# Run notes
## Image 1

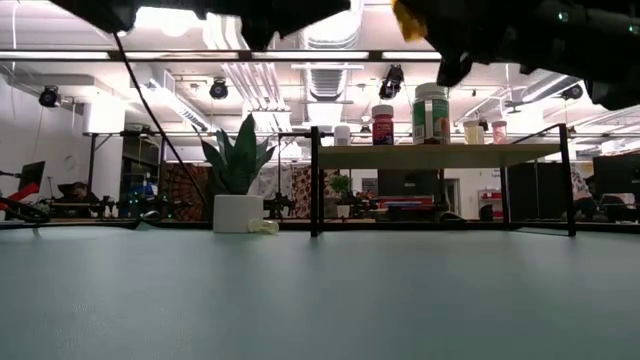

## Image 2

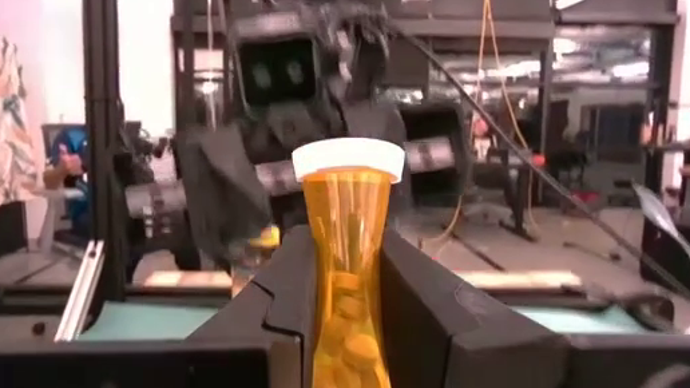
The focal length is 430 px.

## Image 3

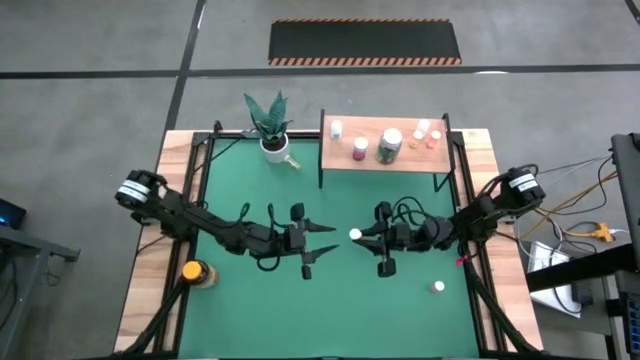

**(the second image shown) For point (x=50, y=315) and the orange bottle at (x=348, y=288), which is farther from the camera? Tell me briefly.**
I'd go with point (x=50, y=315).

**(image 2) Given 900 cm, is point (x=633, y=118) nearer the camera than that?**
yes

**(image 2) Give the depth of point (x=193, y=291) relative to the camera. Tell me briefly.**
Looks like 66.1 cm.

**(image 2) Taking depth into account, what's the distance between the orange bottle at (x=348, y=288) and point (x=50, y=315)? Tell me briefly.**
My estimate is 66.9 cm.

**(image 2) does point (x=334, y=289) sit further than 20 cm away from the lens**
no

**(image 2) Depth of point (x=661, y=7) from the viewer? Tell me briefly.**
It's about 397.9 cm away.

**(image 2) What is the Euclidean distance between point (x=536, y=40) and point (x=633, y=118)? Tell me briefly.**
111.1 cm or so.

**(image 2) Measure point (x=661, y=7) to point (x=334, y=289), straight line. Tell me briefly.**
Looks like 506.2 cm.

